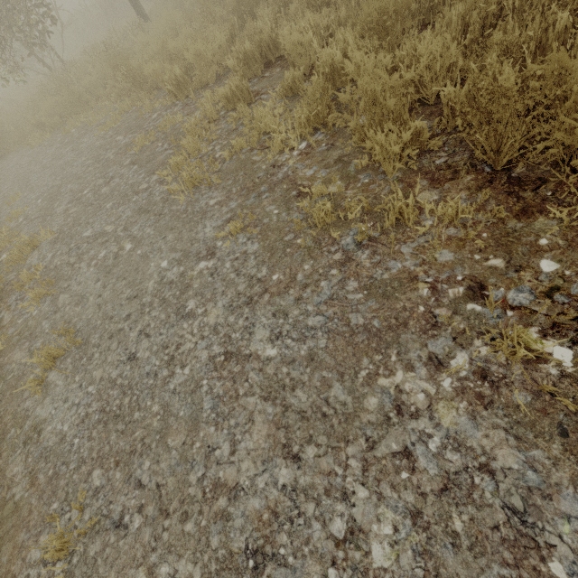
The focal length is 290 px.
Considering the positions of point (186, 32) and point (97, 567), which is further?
point (186, 32)

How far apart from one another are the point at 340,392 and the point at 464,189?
1.55 metres

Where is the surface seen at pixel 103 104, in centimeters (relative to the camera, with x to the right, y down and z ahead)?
(-503, -501, 784)

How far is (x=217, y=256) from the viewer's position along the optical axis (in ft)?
8.11

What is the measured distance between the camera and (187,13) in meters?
7.88

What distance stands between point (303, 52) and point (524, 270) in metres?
3.88

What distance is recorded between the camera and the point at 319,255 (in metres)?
2.06

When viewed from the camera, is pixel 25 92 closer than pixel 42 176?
No

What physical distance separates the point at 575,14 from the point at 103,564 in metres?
4.71

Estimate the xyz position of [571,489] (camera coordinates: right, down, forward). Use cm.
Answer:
(100, 71, 102)

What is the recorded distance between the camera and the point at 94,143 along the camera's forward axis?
6020 mm

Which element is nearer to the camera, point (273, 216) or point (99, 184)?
point (273, 216)

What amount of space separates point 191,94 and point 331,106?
3.26 metres

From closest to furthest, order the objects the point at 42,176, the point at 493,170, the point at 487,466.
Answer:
1. the point at 487,466
2. the point at 493,170
3. the point at 42,176

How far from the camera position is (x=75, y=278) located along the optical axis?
317cm

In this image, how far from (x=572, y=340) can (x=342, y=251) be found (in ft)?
4.05

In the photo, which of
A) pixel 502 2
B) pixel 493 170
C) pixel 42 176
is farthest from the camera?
pixel 42 176

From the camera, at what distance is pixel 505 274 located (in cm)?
152

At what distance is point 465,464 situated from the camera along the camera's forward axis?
1162mm

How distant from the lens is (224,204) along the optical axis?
2.88m

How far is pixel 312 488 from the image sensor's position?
1.31 meters

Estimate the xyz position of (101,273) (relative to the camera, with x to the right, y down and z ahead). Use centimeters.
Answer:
(-196, -17, 303)

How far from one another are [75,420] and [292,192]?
2.42m
